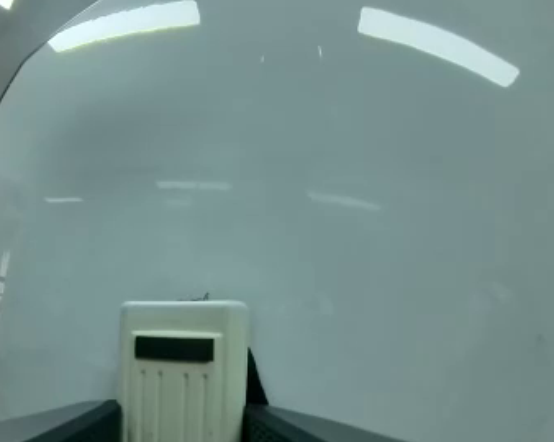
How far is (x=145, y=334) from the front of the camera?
0.076 meters

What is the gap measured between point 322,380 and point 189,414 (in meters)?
0.060

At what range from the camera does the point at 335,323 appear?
108 mm

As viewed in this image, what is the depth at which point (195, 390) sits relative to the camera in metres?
0.071

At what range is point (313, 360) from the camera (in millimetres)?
103

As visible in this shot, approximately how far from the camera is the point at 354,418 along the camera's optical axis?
93mm

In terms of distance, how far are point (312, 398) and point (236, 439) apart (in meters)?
0.042

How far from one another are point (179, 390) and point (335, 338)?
0.231 feet

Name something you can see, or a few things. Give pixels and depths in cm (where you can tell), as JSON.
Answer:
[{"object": "whiteboard", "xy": [361, 197]}, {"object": "ribbed eraser", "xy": [186, 419], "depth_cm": 6.5}]

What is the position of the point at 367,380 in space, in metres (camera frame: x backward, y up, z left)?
(-0.098, -0.065, -0.044)

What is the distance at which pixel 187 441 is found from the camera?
62mm

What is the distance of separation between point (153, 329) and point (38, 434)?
54 mm

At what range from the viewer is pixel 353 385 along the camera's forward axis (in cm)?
9.7

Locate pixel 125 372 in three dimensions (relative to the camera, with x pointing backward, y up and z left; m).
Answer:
(-0.069, -0.057, 0.054)

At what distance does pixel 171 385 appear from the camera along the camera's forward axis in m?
0.070
